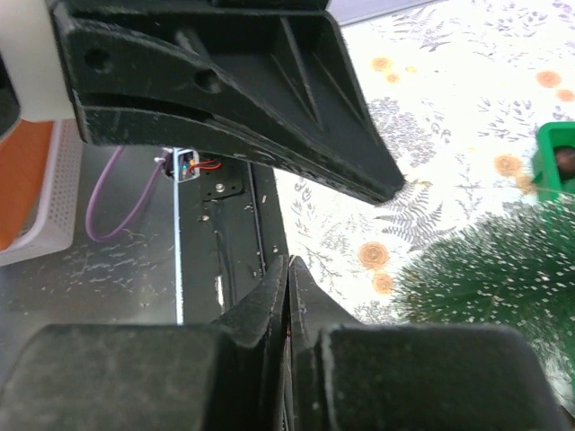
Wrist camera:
Depth comparison of the spot at (x=475, y=213) and the spot at (x=24, y=398): the farther is the spot at (x=475, y=213).
Weighing the spot at (x=93, y=36) against the spot at (x=526, y=208) for camera distance, the nearer is the spot at (x=93, y=36).
The range from the camera to the spot at (x=185, y=46) is twelve centimetres.
The z-distance from the camera to the spot at (x=213, y=22) is twelve centimetres.
The spot at (x=475, y=213) and the spot at (x=185, y=46) are forty-seven centimetres apart.
The z-distance from the camera to the spot at (x=246, y=53) is fourteen centimetres.
